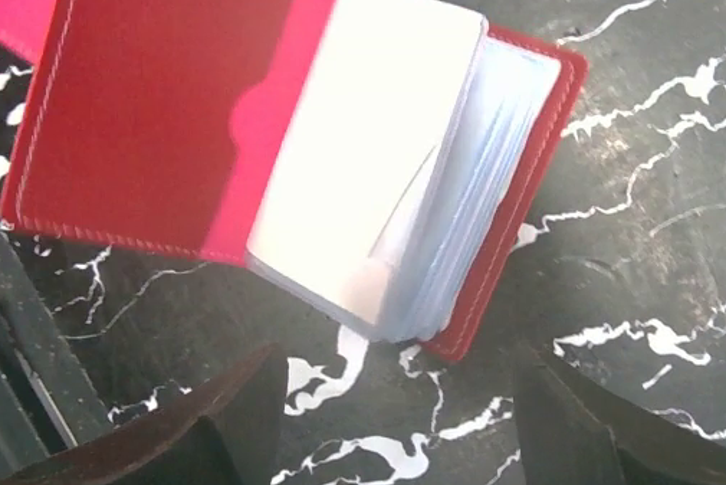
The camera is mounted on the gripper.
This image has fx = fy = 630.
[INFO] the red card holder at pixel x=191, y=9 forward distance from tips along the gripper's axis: 0.08 m.
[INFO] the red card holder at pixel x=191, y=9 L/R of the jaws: Left.
